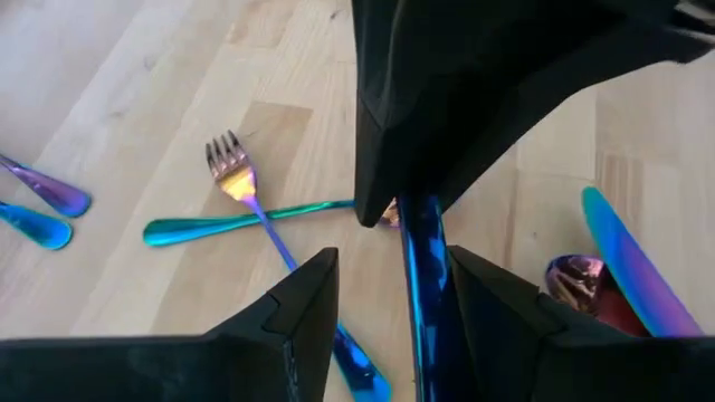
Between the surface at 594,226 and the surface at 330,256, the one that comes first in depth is the surface at 330,256.
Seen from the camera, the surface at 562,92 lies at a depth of 84 millimetres.
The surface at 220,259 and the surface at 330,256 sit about 144 millimetres from each other.
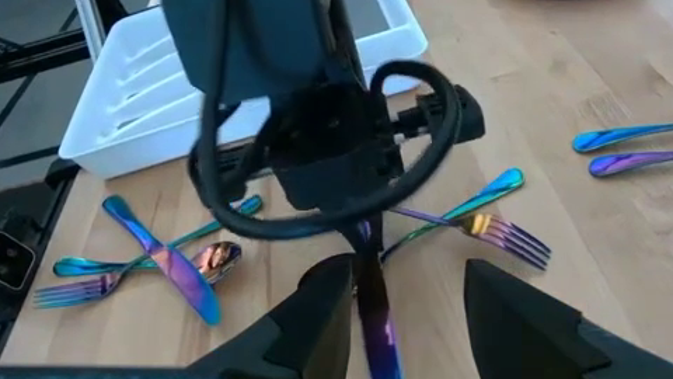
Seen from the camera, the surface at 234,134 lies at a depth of 473 millimetres.
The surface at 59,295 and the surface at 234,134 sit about 211 millimetres from each other.
